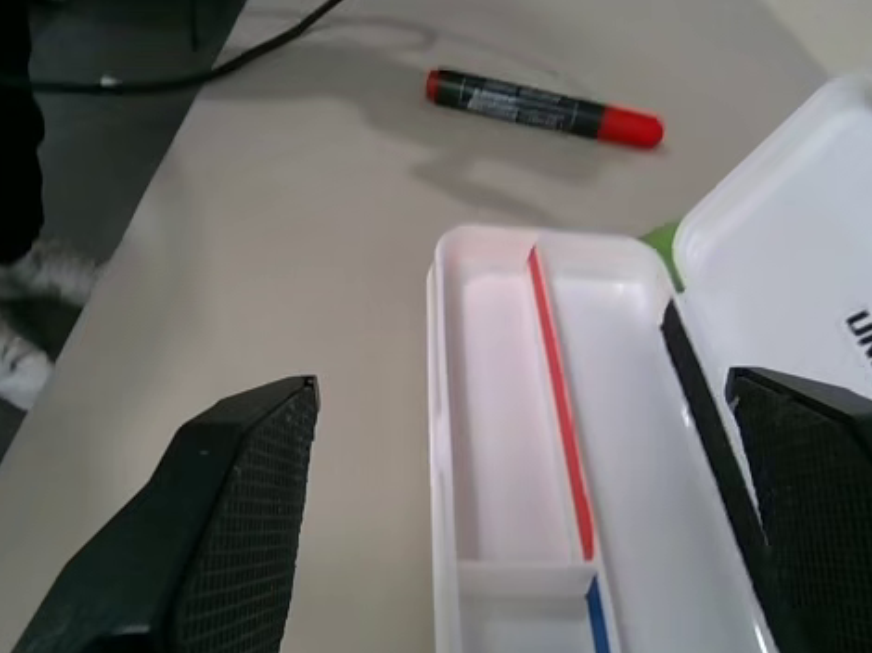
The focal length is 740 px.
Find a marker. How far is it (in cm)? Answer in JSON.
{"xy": [518, 104], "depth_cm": 33.4}
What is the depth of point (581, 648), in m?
0.163
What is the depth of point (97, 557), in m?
0.062
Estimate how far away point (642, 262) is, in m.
0.245
